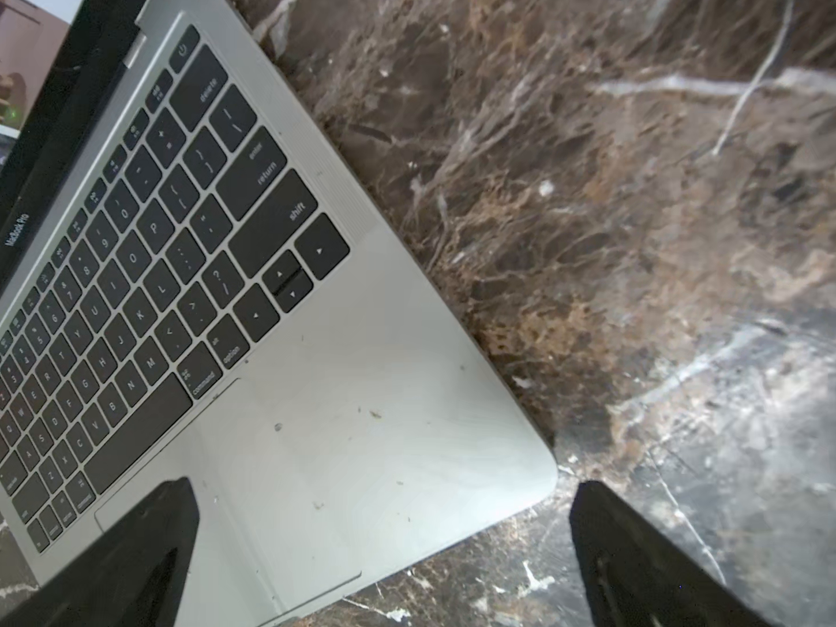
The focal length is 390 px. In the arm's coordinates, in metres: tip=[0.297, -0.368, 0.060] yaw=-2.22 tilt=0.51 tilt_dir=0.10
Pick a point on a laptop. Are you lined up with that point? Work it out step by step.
Laptop: at (186, 314)
Where the gripper would land: (420, 432)
Offset right in the picture ≈ -0.101 m
Offset up in the picture ≈ 0.032 m
Picture right, in the arm's axes = (cos(yaw), sin(yaw)) = (cos(-2.22), sin(-2.22)) = (-0.605, -0.797)
Picture up, in the arm's axes = (-sin(yaw), cos(yaw)) = (0.797, -0.605)
Move = offset right * picture right + offset up * picture up = -0.101 * (-0.605, -0.797) + 0.032 * (0.797, -0.605) = (0.087, 0.061) m
Target = tip + move = (0.297, -0.368) + (0.087, 0.061) = (0.384, -0.307) m
Length of the move = sqrt(0.087^2 + 0.061^2) = 0.106 m
Lined up (within 0.02 m)? 0.106 >= 0.02, so no
